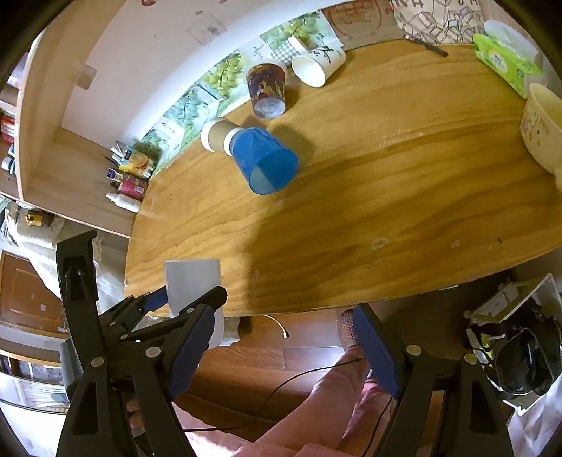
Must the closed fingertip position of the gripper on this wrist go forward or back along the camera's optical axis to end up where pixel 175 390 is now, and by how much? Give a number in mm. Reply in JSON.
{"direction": "back", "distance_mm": 68}

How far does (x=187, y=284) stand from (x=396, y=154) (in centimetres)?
26.9

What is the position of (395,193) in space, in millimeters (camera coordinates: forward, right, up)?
(208, 120, 59)

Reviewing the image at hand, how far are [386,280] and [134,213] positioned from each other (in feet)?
2.529

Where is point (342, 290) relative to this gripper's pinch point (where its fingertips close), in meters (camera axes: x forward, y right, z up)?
(0.088, 0.059, -0.008)

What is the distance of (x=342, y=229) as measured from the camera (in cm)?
23.2

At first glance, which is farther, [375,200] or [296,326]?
[296,326]

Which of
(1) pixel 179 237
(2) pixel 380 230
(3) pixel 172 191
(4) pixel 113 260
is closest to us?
(2) pixel 380 230

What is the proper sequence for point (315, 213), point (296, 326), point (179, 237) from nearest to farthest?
point (315, 213)
point (179, 237)
point (296, 326)

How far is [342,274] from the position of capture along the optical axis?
22.1 centimetres

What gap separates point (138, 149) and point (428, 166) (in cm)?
83.3

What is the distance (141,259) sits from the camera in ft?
1.655

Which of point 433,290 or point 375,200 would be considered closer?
point 433,290

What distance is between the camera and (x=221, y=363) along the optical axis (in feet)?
4.043

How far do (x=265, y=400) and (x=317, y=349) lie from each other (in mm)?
470

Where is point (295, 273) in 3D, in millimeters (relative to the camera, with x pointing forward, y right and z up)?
(251, 13, -29)

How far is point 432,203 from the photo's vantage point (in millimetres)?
183

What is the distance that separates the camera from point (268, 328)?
1.095 meters

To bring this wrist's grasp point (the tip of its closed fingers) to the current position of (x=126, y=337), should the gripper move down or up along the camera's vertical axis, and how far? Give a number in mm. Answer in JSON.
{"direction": "down", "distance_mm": 27}

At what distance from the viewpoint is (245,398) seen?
42.12 inches

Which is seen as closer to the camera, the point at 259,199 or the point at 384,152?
the point at 384,152

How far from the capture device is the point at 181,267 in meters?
0.193

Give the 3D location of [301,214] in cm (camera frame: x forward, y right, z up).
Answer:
(26.5, 2.1, 4.1)

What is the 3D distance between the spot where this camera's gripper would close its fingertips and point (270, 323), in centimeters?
103.4

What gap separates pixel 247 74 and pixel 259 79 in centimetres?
5.5

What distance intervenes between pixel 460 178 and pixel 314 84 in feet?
0.963

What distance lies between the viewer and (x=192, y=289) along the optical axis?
0.194 meters
